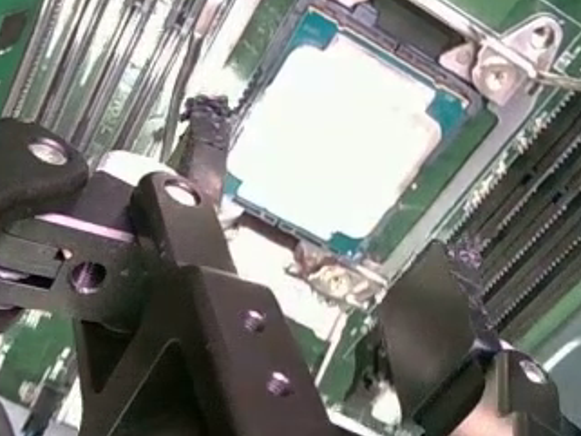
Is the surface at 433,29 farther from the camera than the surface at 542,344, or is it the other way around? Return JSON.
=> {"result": "surface at 542,344"}
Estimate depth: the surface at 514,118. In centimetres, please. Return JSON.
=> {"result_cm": 18.2}
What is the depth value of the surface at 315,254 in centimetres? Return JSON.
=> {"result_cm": 20.0}
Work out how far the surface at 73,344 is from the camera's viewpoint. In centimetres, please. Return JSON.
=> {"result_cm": 22.9}
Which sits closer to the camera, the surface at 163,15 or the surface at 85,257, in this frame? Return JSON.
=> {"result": "surface at 85,257"}
